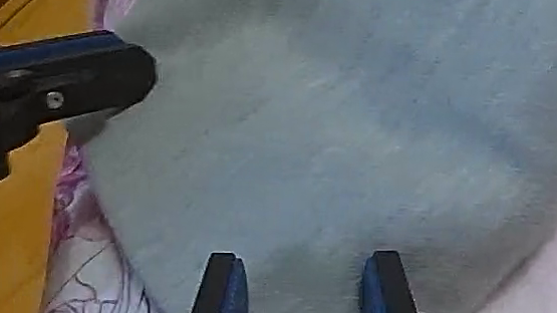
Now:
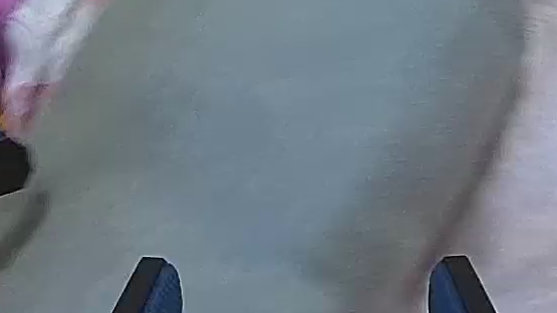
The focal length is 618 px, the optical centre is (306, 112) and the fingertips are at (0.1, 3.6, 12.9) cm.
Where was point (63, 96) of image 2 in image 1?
out of view
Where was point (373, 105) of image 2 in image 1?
out of view
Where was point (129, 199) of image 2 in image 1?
[272, 50]
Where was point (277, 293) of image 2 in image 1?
[455, 169]
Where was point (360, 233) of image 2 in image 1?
out of view
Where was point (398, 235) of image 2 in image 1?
out of view
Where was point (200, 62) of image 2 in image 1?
out of view
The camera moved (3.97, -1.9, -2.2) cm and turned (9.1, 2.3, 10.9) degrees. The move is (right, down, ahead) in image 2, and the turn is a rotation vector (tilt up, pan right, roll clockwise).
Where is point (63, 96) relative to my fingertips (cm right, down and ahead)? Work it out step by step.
Same point in image 1: out of view, so can't triangulate
Depth ~ 21.9 cm
Right of the camera ~ -9.1 cm
Down from the camera ~ -0.6 cm
Offset = (right, down, depth) - fingertips = (-9.1, -0.6, 21.9) - (0.1, 3.6, 12.9) = (-9.2, -4.2, 9.0) cm
Would closing now pinch that exact spot? no
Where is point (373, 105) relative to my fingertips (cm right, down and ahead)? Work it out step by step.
Same point in image 1: out of view, so can't triangulate
Depth ~ 15.9 cm
Right of the camera = (x - centre x) * depth / focal length = (373 - 306) * 15.9 / 618 = 1.7 cm
Down from the camera = (y - centre y) * depth / focal length = (105 - 112) * 15.9 / 618 = -0.2 cm
Offset = (right, down, depth) - fingertips = (1.7, -0.2, 15.9) - (0.1, 3.6, 12.9) = (1.6, -3.8, 3.0) cm
Would closing now pinch that exact spot? no
